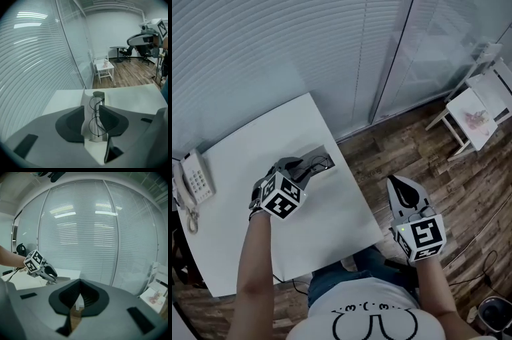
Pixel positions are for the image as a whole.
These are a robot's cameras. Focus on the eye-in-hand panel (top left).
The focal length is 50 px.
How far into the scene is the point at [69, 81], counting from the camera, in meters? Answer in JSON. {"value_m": 0.549}
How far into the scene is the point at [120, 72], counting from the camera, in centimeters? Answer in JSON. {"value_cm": 135.3}
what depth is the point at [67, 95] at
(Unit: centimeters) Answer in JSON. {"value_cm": 26.4}
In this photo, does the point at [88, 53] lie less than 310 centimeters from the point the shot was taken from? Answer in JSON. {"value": true}
